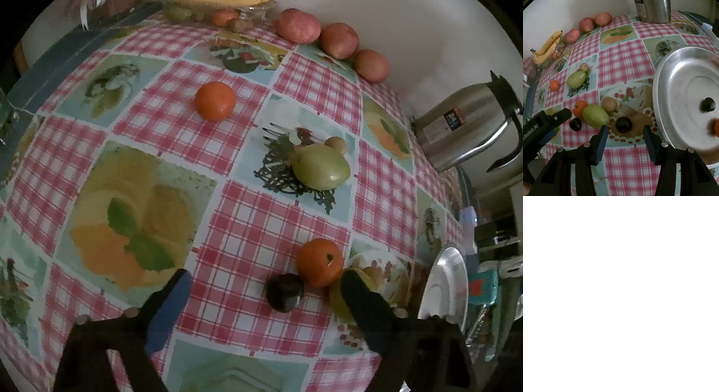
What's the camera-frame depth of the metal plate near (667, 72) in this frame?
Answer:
14.3 cm
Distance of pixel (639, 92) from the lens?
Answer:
16.5 cm
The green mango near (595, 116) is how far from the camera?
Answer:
14.1 cm
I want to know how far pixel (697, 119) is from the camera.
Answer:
11.6 cm
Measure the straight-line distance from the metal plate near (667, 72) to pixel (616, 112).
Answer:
11.7 cm
